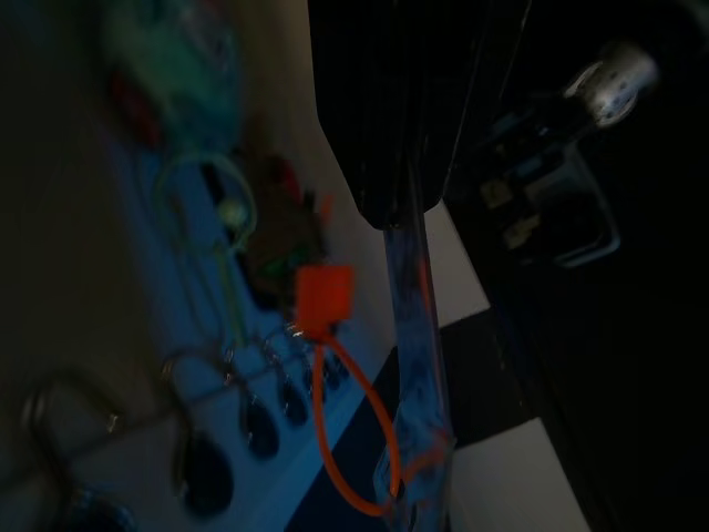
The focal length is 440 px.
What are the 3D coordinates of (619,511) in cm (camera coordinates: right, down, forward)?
(48.2, 42.4, 77.9)

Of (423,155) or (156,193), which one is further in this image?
(156,193)

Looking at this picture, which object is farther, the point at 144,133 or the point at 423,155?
the point at 144,133

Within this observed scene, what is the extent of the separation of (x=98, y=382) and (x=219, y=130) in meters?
0.101

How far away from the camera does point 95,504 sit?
0.276ft

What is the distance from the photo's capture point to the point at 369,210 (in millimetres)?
92

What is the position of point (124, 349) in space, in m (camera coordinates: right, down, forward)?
(-0.057, 0.018, 0.108)

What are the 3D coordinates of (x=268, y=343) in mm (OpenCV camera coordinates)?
(-37, 30, 193)

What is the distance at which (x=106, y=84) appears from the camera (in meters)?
0.140

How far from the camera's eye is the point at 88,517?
0.082 m

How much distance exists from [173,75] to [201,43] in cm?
1.7

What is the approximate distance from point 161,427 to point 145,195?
74mm

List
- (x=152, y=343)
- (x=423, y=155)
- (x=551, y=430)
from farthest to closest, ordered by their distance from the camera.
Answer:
(x=551, y=430) > (x=152, y=343) > (x=423, y=155)

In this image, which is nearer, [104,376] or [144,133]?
[104,376]

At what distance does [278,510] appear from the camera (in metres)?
0.152

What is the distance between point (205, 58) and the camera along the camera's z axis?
15.0 centimetres

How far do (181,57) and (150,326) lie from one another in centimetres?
8.9

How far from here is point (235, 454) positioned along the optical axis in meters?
0.137

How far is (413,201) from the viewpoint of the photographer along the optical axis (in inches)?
3.29

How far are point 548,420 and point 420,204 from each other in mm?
847

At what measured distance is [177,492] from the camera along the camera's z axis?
4.18 inches

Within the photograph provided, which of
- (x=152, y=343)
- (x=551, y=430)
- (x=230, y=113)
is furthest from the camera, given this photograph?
(x=551, y=430)
